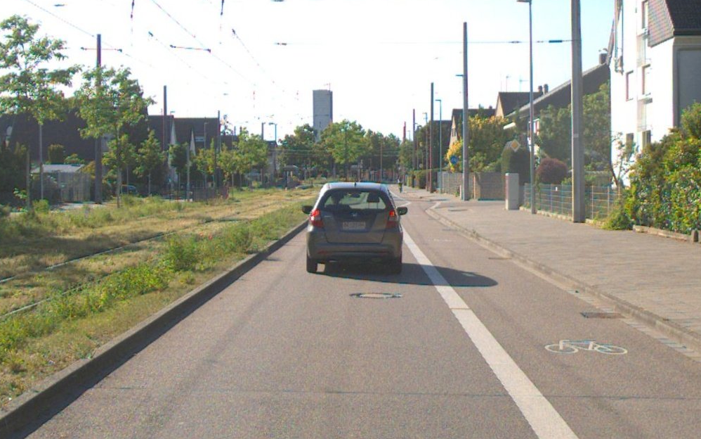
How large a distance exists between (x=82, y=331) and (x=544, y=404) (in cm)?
485

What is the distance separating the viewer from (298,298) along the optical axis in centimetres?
1516

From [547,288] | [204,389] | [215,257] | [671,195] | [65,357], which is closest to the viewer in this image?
[204,389]

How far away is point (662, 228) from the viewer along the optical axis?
1169 inches

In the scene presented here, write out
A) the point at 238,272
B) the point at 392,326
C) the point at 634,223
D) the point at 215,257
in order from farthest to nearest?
the point at 634,223
the point at 215,257
the point at 238,272
the point at 392,326

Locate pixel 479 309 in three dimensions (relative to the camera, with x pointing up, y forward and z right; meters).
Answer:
(-1.07, 14.11, 1.61)

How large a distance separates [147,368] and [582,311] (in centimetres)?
652

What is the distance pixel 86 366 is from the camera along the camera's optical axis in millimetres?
8821

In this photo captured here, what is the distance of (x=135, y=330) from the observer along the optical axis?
10.9 metres

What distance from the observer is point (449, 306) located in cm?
1446

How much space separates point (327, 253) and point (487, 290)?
3.15m

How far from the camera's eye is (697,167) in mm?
25876

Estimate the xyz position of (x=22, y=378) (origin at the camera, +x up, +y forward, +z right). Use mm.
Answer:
(-1081, 8257, -2344)

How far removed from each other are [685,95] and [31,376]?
135ft

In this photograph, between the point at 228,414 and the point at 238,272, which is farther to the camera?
the point at 238,272

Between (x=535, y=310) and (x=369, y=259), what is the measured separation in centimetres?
504

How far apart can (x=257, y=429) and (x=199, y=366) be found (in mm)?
2466

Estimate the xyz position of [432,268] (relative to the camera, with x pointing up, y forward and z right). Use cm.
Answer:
(-86, 2103, 153)

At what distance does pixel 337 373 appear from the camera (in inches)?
365

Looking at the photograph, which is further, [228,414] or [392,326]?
[392,326]

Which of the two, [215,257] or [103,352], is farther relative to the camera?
[215,257]

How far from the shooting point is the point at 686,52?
45.7 m

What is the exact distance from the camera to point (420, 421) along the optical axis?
7366mm
